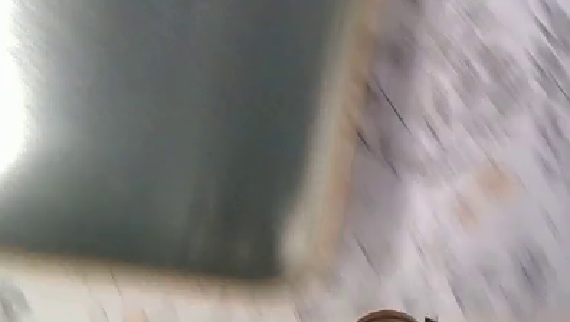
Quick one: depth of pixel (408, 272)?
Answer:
Around 0.245m.
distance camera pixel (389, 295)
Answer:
Somewhere near 0.244m.
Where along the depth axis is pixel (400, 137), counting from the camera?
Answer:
I'd estimate 0.249m.
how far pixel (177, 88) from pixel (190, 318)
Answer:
The distance is about 0.086m.
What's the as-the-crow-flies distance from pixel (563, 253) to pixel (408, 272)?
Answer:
Looks like 0.070m.
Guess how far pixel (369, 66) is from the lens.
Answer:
0.250m from the camera.
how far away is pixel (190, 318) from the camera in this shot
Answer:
That's 0.237m.
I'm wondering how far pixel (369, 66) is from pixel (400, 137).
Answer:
Around 0.032m, point to point.
